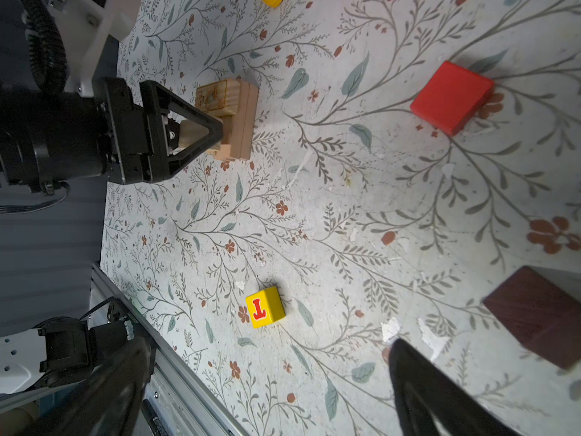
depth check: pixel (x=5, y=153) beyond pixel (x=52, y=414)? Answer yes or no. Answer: Yes
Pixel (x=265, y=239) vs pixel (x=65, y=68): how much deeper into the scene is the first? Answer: 12.3 cm
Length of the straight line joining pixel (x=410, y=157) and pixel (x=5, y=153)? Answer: 25.3 cm
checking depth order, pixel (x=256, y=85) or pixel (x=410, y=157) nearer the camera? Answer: Pixel (x=410, y=157)
